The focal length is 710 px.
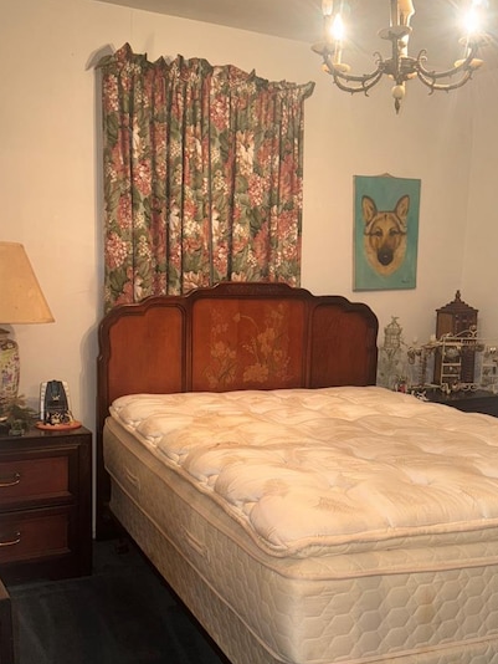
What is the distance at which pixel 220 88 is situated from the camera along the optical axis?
3.70 metres

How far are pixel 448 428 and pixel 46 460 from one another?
5.48 feet

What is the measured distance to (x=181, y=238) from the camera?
3.65 m

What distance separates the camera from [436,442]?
100 inches

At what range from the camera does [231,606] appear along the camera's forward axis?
1826 mm

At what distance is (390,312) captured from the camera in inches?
174

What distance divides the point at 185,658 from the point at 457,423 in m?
1.44

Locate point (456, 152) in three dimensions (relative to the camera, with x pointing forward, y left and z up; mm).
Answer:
(4526, -1295, 1112)

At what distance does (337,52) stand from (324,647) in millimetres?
1788

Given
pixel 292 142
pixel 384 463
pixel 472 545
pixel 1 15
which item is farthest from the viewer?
pixel 292 142

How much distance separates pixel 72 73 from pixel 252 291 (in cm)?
136

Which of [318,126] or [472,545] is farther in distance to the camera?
[318,126]

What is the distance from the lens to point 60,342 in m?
3.48

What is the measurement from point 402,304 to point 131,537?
2.30m

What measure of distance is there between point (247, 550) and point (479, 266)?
3.27 m

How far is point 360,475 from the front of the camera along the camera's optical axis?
1997mm

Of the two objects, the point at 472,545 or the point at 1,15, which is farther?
the point at 1,15

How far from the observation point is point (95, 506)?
348 centimetres

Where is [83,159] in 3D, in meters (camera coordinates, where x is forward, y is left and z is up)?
(3.51, 0.80, 0.83)

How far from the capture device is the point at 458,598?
5.53ft

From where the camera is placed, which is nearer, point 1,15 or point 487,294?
point 1,15

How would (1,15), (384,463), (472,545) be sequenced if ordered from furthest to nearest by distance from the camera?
(1,15) > (384,463) > (472,545)

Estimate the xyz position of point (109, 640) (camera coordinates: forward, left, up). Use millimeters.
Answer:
(2456, 499, -1106)
